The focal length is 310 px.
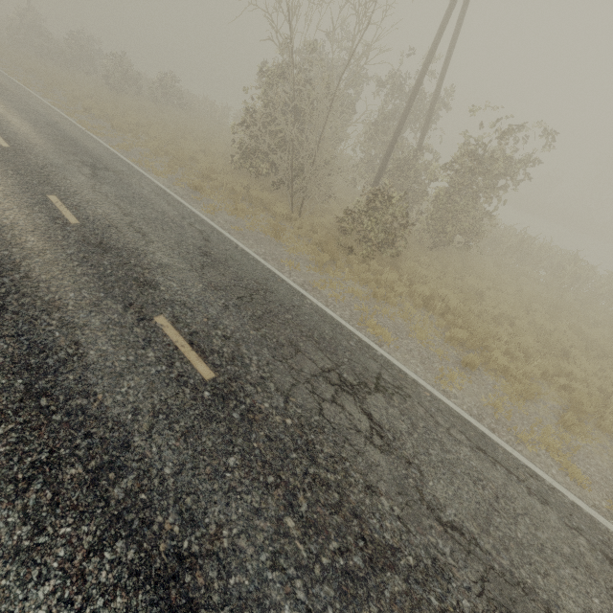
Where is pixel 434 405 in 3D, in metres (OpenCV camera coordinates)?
(2.53, 1.96, 6.05)

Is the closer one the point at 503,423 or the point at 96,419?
the point at 96,419

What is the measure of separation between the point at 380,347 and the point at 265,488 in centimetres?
435

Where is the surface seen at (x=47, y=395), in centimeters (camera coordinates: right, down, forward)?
(-347, 119, 411)

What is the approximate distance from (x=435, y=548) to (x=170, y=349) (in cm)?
480

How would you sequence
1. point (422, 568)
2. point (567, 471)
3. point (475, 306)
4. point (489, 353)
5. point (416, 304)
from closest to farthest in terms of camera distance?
point (422, 568), point (567, 471), point (489, 353), point (416, 304), point (475, 306)

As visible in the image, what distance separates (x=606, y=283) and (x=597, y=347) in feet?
20.1

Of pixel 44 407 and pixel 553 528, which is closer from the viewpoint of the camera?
pixel 44 407

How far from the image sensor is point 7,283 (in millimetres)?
5473

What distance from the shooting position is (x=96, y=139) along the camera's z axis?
45.1 ft

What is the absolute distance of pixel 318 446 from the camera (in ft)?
14.9

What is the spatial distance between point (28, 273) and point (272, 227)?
7315mm

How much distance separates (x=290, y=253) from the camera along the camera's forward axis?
33.4 feet

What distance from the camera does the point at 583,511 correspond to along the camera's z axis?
5.05m

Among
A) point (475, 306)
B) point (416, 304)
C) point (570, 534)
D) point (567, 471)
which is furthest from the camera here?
point (475, 306)

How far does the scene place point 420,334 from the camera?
26.7 feet

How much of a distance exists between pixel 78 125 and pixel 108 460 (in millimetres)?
17374

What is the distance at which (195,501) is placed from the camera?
141 inches

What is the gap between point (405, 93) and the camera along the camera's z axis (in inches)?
630

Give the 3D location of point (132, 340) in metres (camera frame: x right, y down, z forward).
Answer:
(-2.94, 0.58, 5.18)

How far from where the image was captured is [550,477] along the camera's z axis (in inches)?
215

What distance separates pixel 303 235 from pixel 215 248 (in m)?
3.99
